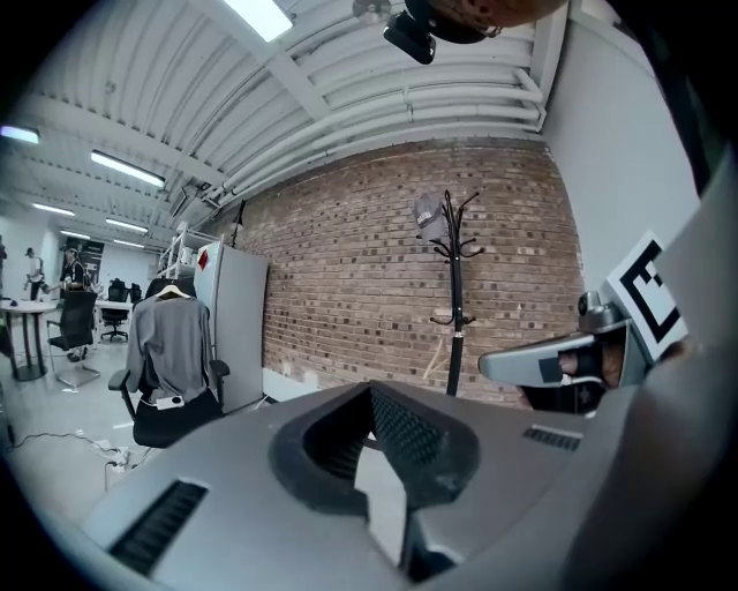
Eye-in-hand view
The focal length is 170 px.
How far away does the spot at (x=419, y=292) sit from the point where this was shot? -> 117.6cm
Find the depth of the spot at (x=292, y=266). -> 163.5cm
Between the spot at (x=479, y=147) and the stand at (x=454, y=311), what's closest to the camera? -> the stand at (x=454, y=311)
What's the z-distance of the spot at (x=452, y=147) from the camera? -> 114.9cm
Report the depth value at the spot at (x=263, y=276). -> 165.7cm
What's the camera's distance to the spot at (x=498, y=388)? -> 91.6cm
